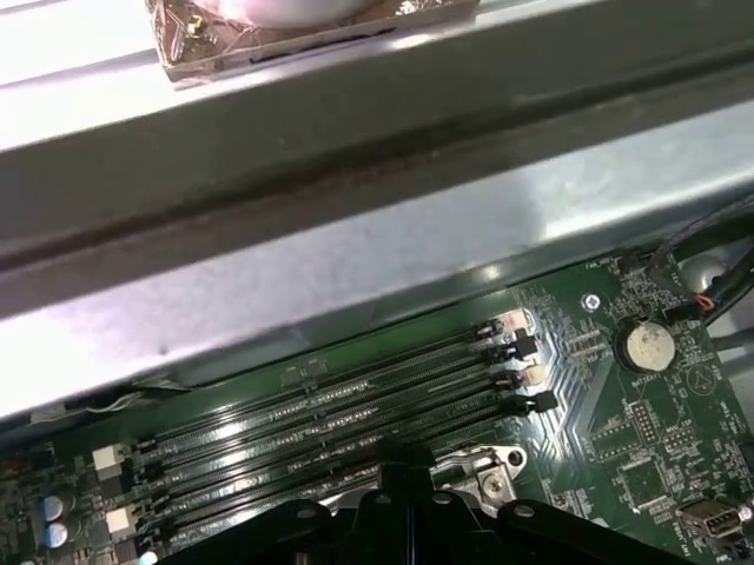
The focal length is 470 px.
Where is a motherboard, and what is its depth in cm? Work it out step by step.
Pixel: (574, 367)
Edge pixels: (122, 411), (740, 408)
Apparent size = sqrt((740 - 122)**2 + (411 - 408)**2) = 618 px
Physical size ~ 24.5 cm
Depth = focal length * physical size / apparent size = 470 * 24.5 / 618 = 18.6 cm
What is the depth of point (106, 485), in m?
0.153
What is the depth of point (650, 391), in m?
0.187
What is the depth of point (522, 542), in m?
0.101
